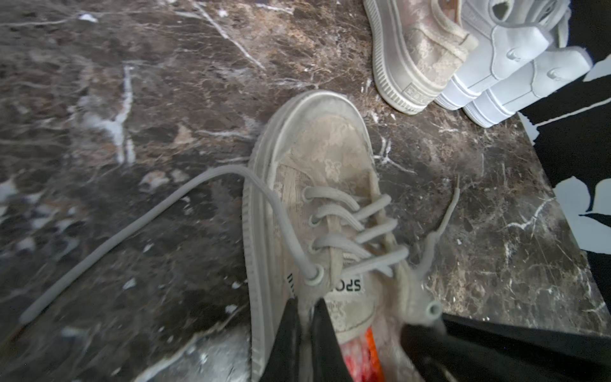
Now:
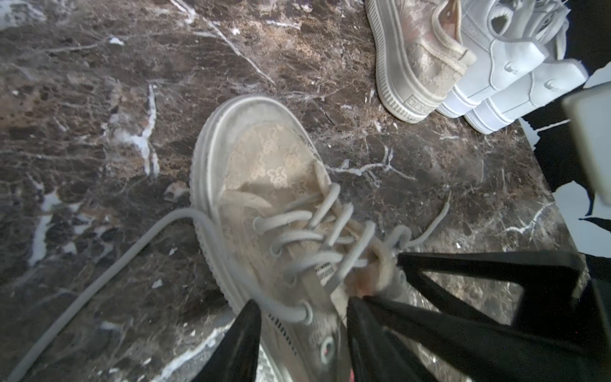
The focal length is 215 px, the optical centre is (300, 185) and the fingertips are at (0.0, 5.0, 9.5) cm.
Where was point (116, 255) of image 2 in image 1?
[82, 251]
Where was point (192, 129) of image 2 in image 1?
[172, 114]
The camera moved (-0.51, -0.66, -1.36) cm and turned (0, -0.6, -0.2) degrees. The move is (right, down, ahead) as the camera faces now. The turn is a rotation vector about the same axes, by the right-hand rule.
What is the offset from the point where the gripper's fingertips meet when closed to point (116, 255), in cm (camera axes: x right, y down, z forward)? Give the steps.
Same point in image 1: (82, 251)
Lens distortion: small
Without the rotation = (82, 251) rotated by (0, 0.6, 0.2) degrees = (86, 250)
Disparity in x = 86 − 116 = -30 px
Pixels from centre = 86 − 300 = -214 px
Depth = (focal length × move right − pixels from centre × move ahead) / disparity = (215 × (-0.51) − (-214) × (-1.36)) / (-30) = (-109.65 − 291.04) / (-30) = -400.69 / (-30) = 13.4 cm
Right of the camera ≈ -11.5 cm
Down from the camera ≈ 4.1 cm
Offset = (right, down, depth) − fingertips = (-11.5, 4.1, 13.4) − (0.0, 5.0, 9.5) = (-11.5, -0.9, 3.9) cm
Is that point where the fingertips would close? no
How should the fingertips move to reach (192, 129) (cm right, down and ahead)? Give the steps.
Same point in image 1: (172, 114)
Lens distortion: small
Without the rotation = (172, 114) rotated by (0, 0.6, 0.2) degrees = (175, 114)
Disparity in x = 175 − 192 = -17 px
Pixels from centre = 175 − 300 = -125 px
Depth = (focal length × move right − pixels from centre × move ahead) / disparity = (215 × (-0.51) − (-125) × (-1.36)) / (-17) = (-109.65 − 170) / (-17) = -279.65 / (-17) = 16.4 cm
Right of the camera ≈ -8.2 cm
Down from the camera ≈ -4.0 cm
Offset = (right, down, depth) − fingertips = (-8.2, -4.0, 16.4) − (0.0, 5.0, 9.5) = (-8.2, -9.0, 6.9) cm
Is that point where the fingertips would close? no
